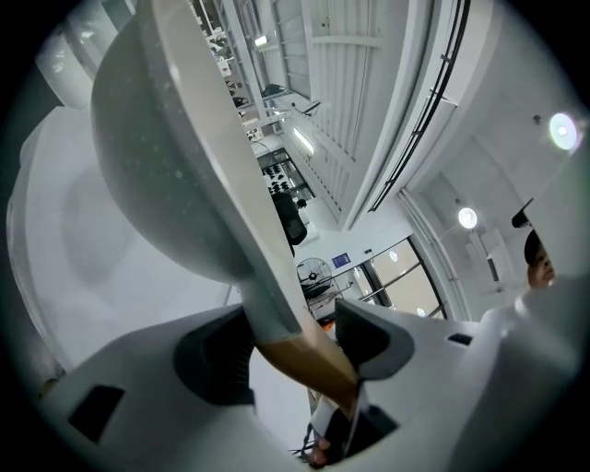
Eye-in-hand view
[request] How far does the camera sit from point (338, 273)?
[reply] 3.56m.
[request] How far does the camera sit from point (348, 278)?
[reply] 3.70m.
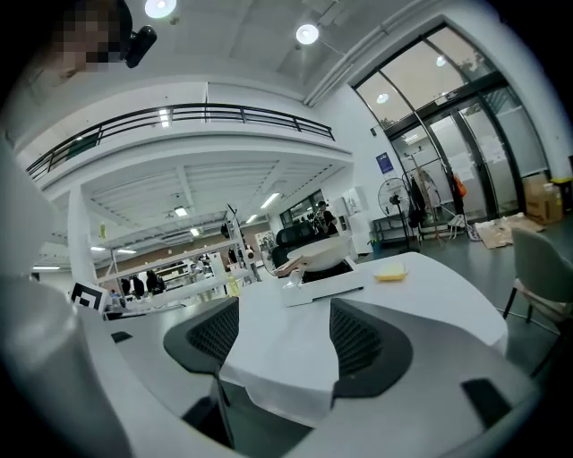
[request] How far does the camera sit from the pan near (321, 252)?
[reply] 0.46m.
[request] How far does the camera sit from point (288, 185)?
[reply] 4.36m.
